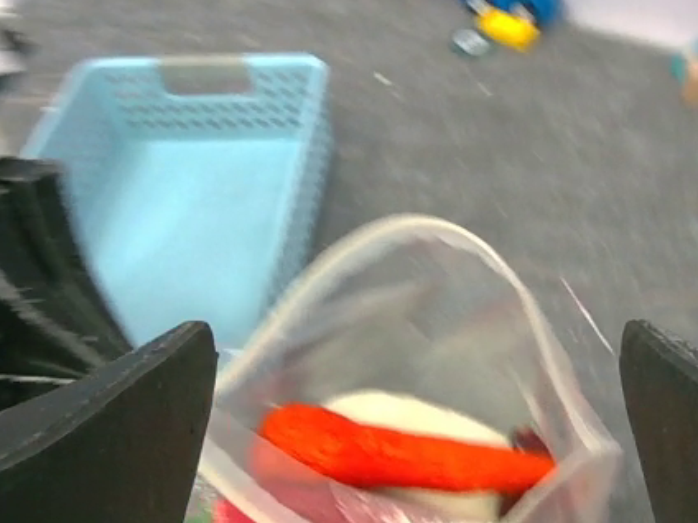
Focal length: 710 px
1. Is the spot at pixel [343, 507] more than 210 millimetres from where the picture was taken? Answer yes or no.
yes
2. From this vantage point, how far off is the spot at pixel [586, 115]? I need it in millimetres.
600 millimetres
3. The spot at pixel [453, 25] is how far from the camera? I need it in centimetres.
70.3 centimetres
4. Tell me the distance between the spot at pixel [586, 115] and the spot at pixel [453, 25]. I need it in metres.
0.182 metres
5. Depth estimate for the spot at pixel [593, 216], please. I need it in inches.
21.0 inches
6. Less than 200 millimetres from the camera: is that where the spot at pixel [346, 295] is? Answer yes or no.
no
